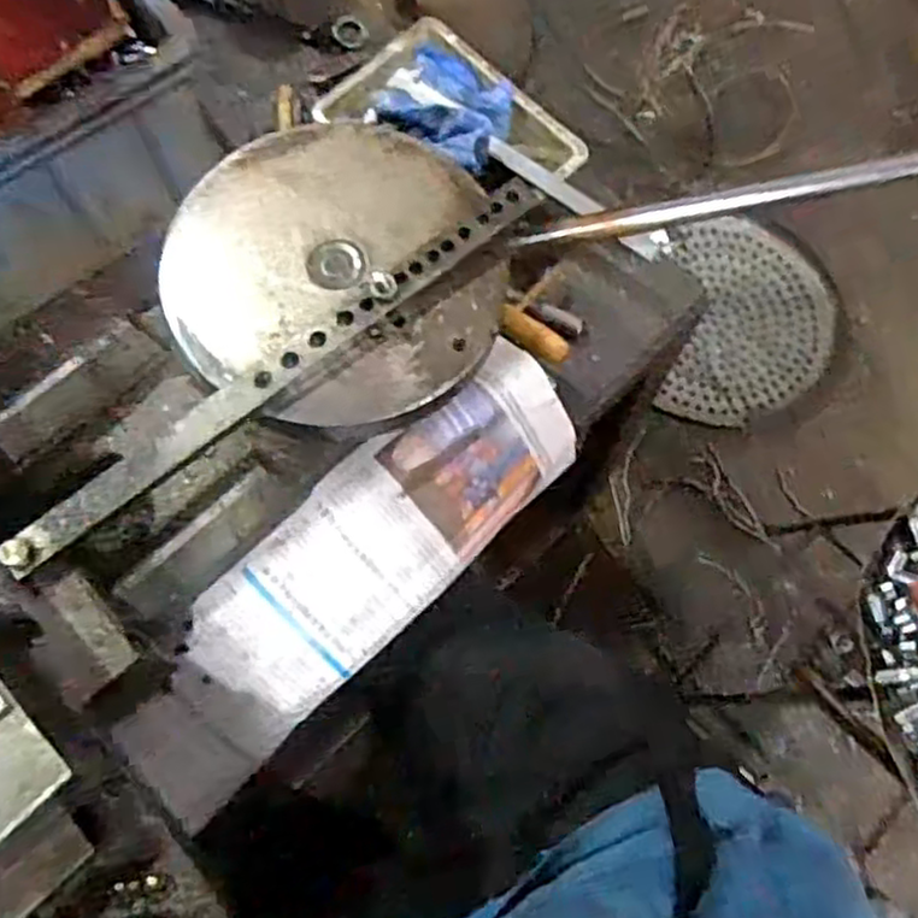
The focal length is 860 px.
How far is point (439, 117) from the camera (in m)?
0.602
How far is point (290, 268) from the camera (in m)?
0.475
